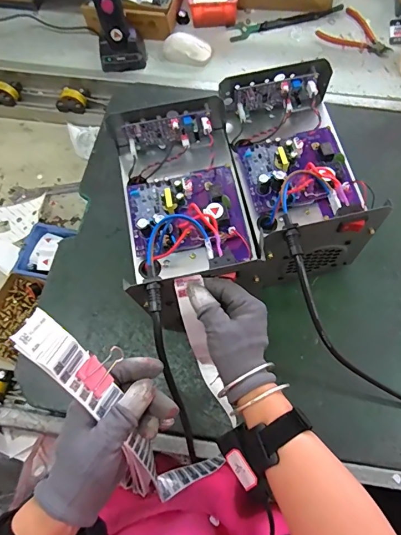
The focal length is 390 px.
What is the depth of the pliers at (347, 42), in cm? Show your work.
Opposite edges: (345, 9), (384, 54)
True size across the view ≈ 12.2 cm
Size in pixels = sqrt((384 - 345)^2 + (54 - 9)^2) = 60 px
Depth = focal length * true size / size in pixels = 390 * 12.2 / 60 = 79.3 cm
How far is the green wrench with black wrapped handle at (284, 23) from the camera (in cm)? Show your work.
Opposite edges: (231, 36), (343, 8)
True size across the view ≈ 24.3 cm
Size in pixels = sqrt((343 - 231)^2 + (36 - 8)^2) = 115 px
Depth = focal length * true size / size in pixels = 390 * 24.3 / 115 = 82.4 cm
